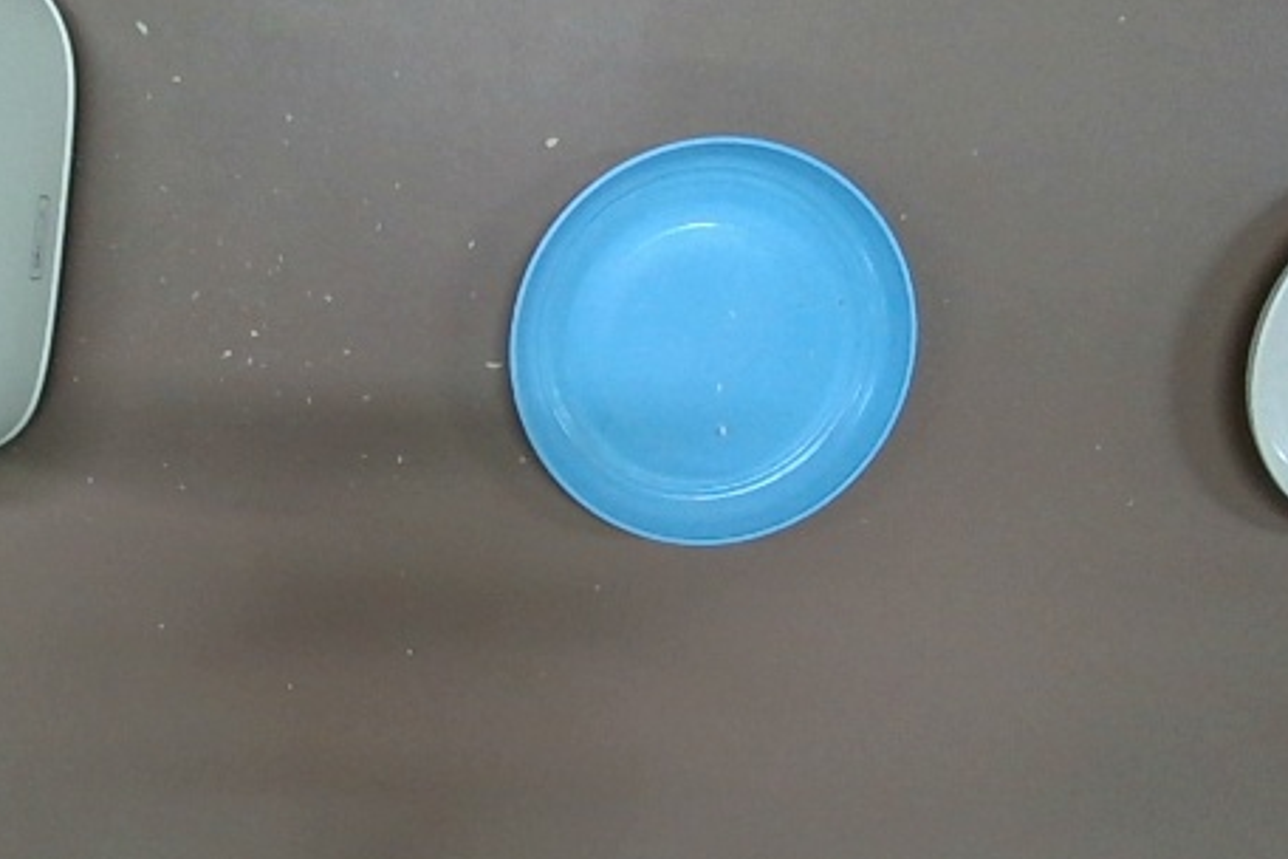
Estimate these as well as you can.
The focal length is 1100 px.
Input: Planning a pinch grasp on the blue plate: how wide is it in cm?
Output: 19.7 cm
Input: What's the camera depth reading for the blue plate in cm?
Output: 54.2 cm
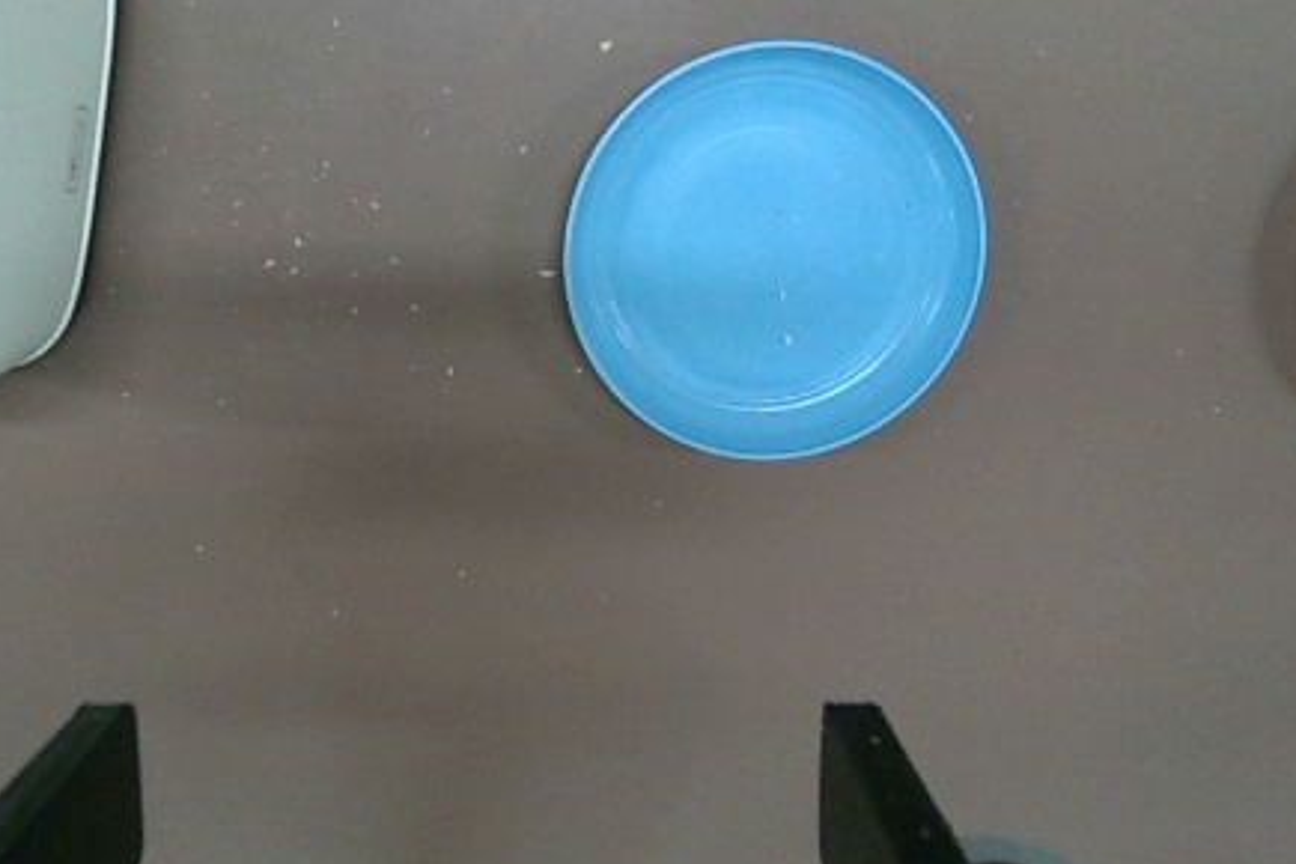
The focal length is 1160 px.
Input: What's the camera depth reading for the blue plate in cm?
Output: 55.0 cm
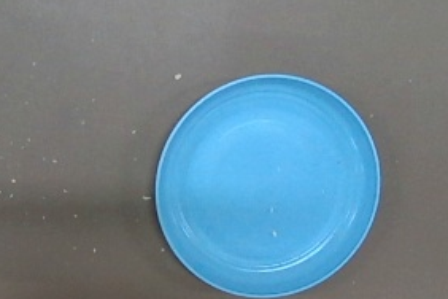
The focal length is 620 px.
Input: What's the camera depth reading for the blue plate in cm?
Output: 55.0 cm
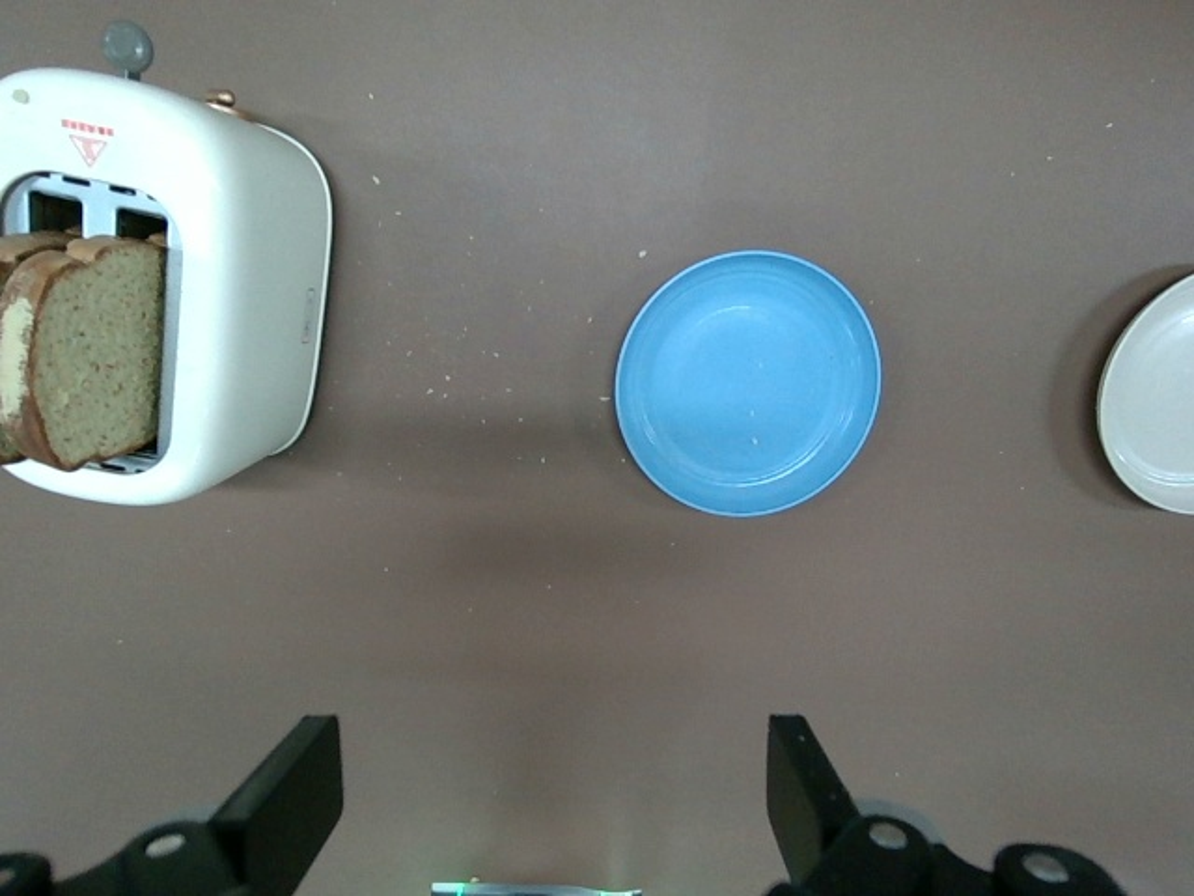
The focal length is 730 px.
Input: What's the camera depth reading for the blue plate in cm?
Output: 54.7 cm
